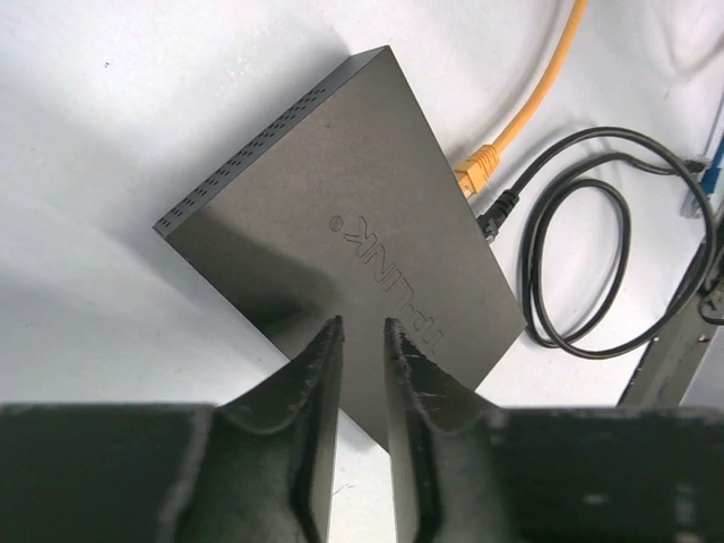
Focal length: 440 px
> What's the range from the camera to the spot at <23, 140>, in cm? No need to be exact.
12
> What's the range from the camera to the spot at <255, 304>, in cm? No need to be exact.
15
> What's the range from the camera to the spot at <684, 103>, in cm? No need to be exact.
32
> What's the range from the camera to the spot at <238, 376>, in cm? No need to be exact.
18
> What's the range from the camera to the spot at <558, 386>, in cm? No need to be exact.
33
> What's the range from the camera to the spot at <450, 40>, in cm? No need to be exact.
19
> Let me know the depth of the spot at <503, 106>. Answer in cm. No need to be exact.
22
